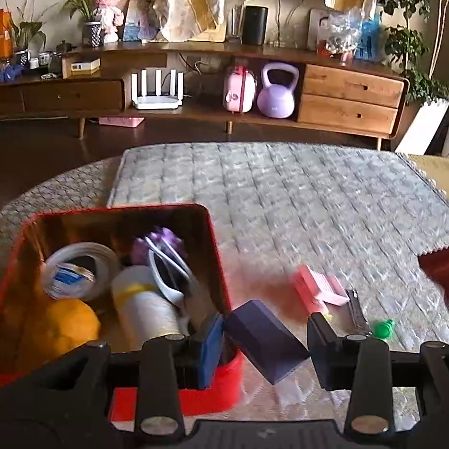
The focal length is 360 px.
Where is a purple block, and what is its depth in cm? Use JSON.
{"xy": [272, 348], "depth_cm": 14.4}
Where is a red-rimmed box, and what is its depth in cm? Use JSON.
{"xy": [22, 299], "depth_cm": 26.0}
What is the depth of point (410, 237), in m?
0.453
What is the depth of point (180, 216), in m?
0.341
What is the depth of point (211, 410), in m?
0.238
